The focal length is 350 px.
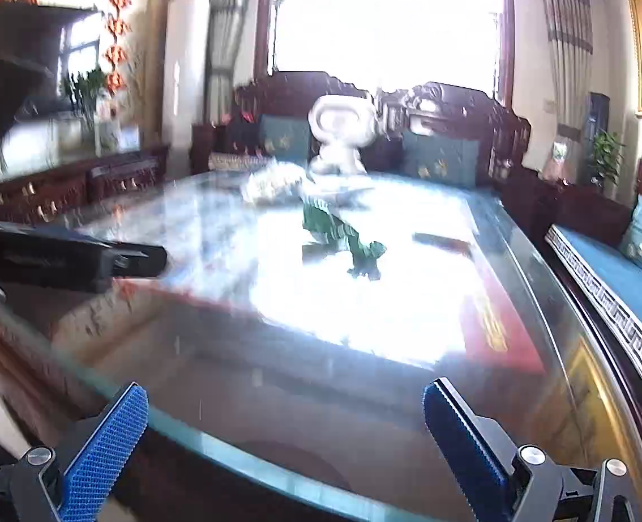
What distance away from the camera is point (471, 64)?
207.2 centimetres

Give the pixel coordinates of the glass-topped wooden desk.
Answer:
[341, 359]

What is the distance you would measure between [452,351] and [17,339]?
0.435 metres

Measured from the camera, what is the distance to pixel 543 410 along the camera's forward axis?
9.42 inches

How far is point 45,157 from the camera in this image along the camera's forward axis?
1.647 meters

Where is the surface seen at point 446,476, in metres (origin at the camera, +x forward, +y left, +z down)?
(0.183, -0.086, 0.136)

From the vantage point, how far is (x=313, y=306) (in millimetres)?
372

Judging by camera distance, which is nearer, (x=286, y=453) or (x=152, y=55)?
(x=286, y=453)

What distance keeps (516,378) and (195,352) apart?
29.9 cm

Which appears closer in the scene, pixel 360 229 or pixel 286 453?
pixel 286 453

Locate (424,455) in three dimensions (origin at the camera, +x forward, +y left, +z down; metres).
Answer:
(0.199, -0.073, 0.128)

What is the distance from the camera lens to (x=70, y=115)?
5.721 feet

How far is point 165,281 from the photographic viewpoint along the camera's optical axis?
0.383 metres

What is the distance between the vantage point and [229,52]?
2.390 meters

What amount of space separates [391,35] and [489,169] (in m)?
1.213

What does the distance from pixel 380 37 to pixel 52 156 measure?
2462mm

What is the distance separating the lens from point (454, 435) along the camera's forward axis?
0.286 feet
